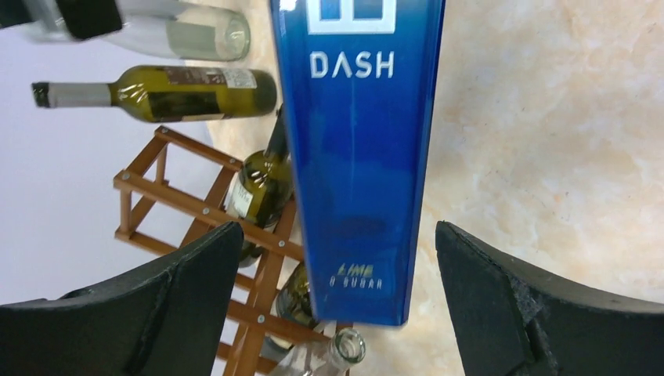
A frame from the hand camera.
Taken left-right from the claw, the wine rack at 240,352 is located ten centimetres left.
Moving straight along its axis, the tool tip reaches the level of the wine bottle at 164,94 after twenty-nine centimetres.
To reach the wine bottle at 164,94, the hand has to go left.
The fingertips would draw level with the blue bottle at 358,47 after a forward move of three centimetres.
